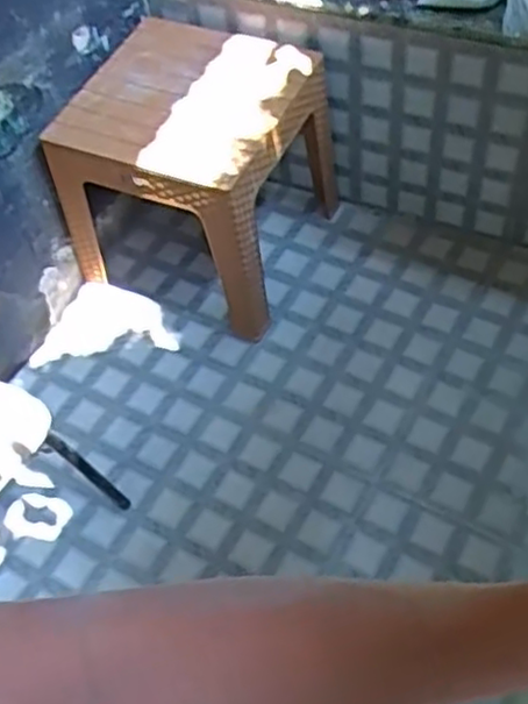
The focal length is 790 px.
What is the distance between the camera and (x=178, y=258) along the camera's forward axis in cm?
202.3

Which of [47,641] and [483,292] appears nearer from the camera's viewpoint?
[47,641]

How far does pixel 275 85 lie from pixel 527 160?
0.584 m

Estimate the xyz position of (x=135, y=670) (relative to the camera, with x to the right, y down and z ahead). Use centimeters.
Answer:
(-4.7, 11.6, 28.3)

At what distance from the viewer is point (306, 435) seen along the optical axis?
1.723 m

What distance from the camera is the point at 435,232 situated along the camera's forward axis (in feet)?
6.675

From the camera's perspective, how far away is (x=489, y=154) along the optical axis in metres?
1.786

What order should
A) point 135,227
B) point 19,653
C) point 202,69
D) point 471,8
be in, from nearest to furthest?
point 19,653
point 471,8
point 202,69
point 135,227

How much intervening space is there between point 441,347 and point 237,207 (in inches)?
22.93

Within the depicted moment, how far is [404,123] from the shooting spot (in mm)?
1818

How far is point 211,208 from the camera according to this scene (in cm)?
160.3

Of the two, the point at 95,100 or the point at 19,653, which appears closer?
the point at 19,653

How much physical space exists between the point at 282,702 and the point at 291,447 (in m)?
1.418

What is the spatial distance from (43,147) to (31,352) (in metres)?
0.487

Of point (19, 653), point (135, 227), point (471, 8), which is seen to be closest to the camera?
point (19, 653)

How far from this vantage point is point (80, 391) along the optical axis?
1818mm

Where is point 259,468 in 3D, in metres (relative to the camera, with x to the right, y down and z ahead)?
(-0.009, 0.251, 1.689)

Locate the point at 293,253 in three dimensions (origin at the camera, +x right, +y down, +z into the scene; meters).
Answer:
(0.076, -0.249, 2.012)

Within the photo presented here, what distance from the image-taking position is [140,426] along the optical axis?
1.758 meters

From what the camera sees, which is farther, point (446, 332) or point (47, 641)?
point (446, 332)

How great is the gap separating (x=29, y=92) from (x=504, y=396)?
1169 millimetres

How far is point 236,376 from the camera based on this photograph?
1.826 m

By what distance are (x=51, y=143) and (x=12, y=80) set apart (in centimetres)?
14.2
